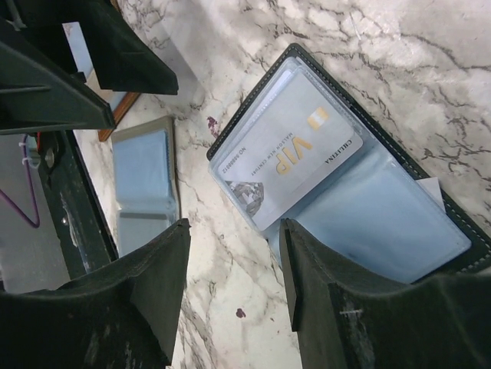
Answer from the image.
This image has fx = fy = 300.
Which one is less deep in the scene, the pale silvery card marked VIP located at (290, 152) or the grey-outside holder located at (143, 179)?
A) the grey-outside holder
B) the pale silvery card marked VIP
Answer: B
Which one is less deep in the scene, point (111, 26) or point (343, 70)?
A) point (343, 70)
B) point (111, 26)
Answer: A
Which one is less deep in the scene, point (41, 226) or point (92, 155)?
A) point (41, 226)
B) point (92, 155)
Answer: B
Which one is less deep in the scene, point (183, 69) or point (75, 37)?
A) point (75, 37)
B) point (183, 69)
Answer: B
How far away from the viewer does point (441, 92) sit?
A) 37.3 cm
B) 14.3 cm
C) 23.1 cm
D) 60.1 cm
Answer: B
